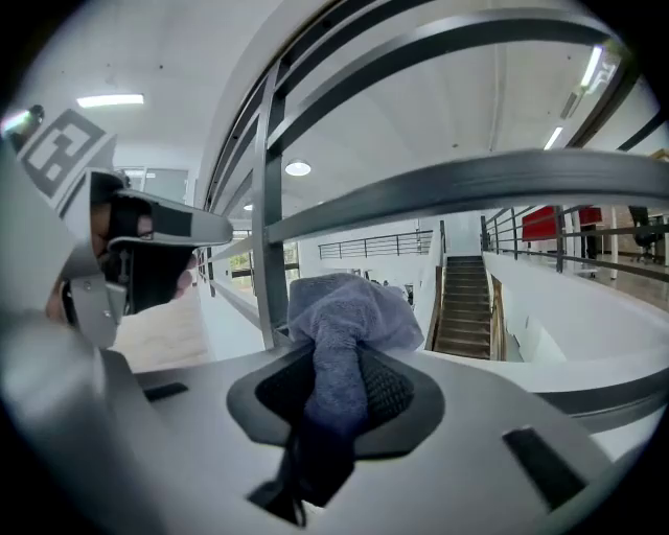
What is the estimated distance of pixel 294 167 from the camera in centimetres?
294.3

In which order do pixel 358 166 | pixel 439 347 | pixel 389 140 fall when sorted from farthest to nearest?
pixel 358 166
pixel 389 140
pixel 439 347

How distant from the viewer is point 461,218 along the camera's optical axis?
19.178 feet

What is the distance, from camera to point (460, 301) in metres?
3.496

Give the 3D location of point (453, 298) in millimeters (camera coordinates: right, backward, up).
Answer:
(3226, -3682, -927)

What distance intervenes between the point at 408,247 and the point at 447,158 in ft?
12.519

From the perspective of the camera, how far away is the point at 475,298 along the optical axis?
10.847ft

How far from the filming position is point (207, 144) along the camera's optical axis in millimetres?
1679

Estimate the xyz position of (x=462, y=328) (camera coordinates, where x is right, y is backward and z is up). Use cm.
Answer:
(299.5, -296.9, -150.9)

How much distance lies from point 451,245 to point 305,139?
23.024ft

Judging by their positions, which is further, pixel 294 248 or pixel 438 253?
pixel 294 248

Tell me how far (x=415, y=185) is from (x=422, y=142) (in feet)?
19.533

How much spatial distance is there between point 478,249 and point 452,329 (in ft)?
14.871

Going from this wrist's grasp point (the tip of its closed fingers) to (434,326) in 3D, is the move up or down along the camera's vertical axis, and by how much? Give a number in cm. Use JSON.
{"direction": "down", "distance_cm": 142.1}

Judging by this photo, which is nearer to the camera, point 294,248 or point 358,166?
point 358,166

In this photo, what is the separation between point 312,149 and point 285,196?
7.835 feet

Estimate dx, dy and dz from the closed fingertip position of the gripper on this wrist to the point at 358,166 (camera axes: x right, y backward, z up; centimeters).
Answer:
(89.2, -531.9, 376.7)

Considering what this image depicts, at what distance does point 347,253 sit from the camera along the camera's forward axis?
26.641 feet

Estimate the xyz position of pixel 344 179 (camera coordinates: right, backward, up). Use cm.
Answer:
(41.9, -633.6, 367.5)

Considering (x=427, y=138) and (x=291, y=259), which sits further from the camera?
(x=291, y=259)

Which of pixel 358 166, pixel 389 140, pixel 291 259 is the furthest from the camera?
pixel 291 259

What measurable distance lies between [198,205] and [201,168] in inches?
85.20

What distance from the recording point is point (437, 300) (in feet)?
11.391

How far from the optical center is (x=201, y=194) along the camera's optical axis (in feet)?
10.616

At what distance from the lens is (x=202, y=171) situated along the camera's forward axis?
2.345 metres

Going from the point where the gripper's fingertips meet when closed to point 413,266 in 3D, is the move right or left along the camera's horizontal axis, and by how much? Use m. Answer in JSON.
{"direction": "right", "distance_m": 3.089}

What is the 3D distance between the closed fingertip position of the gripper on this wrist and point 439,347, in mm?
4127
